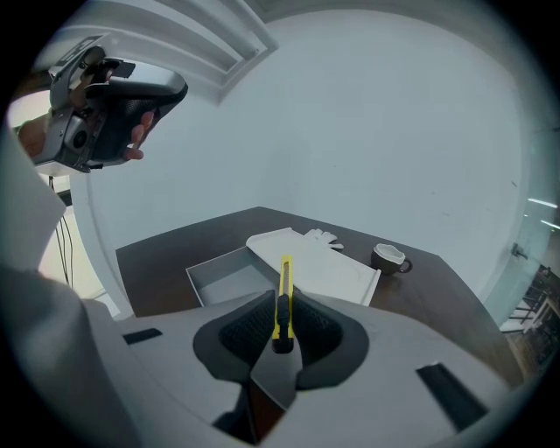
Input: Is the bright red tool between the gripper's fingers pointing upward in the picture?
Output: The tool between the fingers does point upward in the picture, but it is yellow and black rather than red.
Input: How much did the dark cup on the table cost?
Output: I can't tell what the cup cost from a photo.
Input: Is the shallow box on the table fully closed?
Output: No, it is partly open, with its inside showing on the left.
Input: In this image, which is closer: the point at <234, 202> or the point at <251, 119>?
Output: The point at <251, 119>.
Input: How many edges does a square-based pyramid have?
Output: A square-based pyramid has eight edges.
